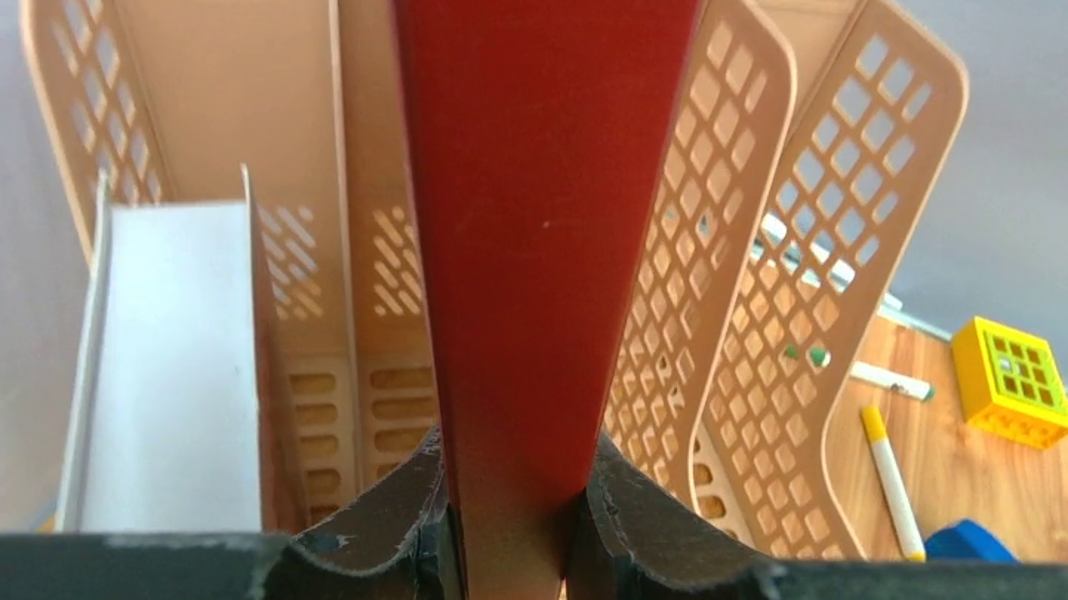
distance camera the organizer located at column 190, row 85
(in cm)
26.5 cm
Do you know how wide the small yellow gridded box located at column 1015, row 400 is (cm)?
7.9 cm
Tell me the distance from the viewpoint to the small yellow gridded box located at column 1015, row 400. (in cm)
48.7 cm
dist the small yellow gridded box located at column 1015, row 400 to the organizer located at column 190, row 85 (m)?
0.582 m
